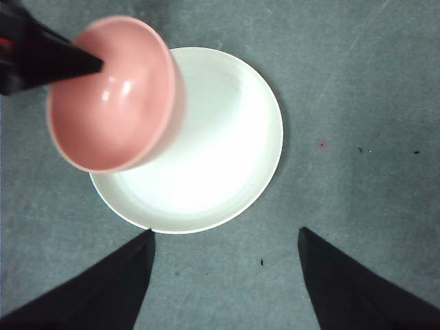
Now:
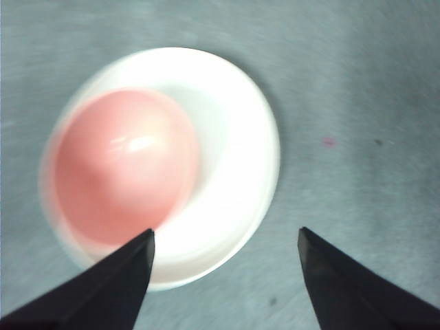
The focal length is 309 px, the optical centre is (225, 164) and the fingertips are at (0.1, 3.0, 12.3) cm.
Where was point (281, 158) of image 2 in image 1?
[282, 150]
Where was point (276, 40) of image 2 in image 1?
[290, 59]
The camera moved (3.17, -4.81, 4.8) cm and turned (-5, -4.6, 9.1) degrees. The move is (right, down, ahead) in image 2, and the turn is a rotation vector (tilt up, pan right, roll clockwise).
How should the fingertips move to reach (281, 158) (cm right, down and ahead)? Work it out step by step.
Same point in image 1: (282, 150)
Lens distortion: small
With the camera's turn undone = (282, 150) rotated by (5, 4.6, -9.1) degrees = (303, 111)
Disparity in y = 111 - 158 = -47 px
Pixels from centre = 111 - 164 = -53 px
Depth = (focal length * move down - pixels from centre * move ahead) / disparity = (309 * (-4.81) - (-53) * 4.8) / (-47) = (-1486.29 - (-254.4)) / (-47) = -1231.89 / (-47) = 26.2 cm
Right of the camera = (x - centre x) * depth / focal length = (281 - 225) * 26.2 / 309 = 4.7 cm
Down from the camera = (y - centre y) * depth / focal length = (158 - 164) * 26.2 / 309 = -0.5 cm
From the fingertips = (right, down, depth) - fingertips = (4.7, -0.5, 26.2) - (0.1, 3.0, 12.3) = (4.6, -3.5, 13.9) cm
Is that point where the fingertips would close? no
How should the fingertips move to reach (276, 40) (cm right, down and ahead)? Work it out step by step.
Same point in image 1: (290, 59)
Lens distortion: small
With the camera's turn undone = (290, 59) rotated by (5, 4.6, -9.1) degrees = (298, 14)
Disparity in y = 14 - 40 = -26 px
Pixels from centre = 14 - 164 = -150 px
Depth = (focal length * move down - pixels from centre * move ahead) / disparity = (309 * (-4.81) - (-150) * 4.8) / (-26) = (-1486.29 - (-720)) / (-26) = -766.29 / (-26) = 29.5 cm
Right of the camera ≈ 4.9 cm
Down from the camera ≈ -11.7 cm
From the fingertips = (right, down, depth) - fingertips = (4.9, -11.7, 29.5) - (0.1, 3.0, 12.3) = (4.8, -14.7, 17.2) cm
Is that point where the fingertips would close? no
